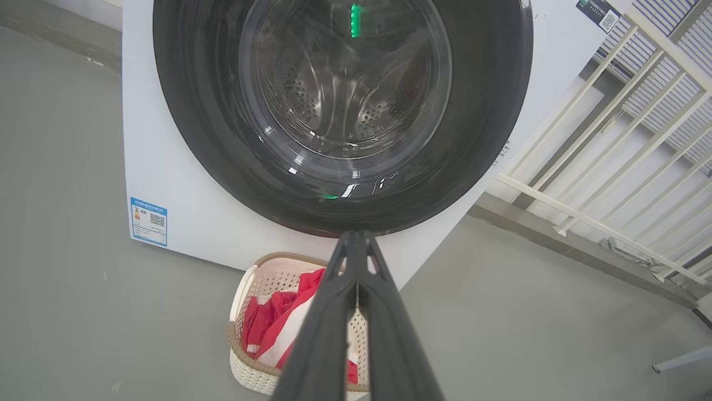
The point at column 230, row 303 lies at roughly 54.5 cm from the camera.
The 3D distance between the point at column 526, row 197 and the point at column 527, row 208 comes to 7.7 cm.
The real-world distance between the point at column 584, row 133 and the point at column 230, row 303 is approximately 167.6 cm.
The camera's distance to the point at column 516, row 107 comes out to 37.7 cm.
